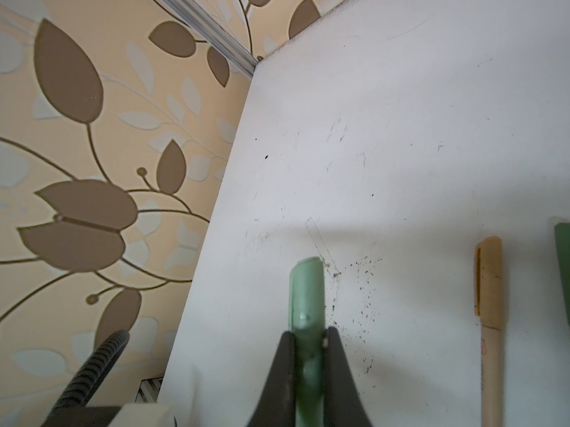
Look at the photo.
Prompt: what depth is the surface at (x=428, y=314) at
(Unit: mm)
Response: 187mm.

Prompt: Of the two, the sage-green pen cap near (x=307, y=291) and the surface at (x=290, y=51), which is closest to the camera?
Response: The sage-green pen cap near (x=307, y=291).

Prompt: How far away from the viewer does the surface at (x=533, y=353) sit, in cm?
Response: 13.9cm.

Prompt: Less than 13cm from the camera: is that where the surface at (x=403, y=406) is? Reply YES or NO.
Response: NO.

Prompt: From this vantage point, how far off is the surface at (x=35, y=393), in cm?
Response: 41.5cm.

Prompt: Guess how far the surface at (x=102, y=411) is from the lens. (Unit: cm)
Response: 10.7cm.

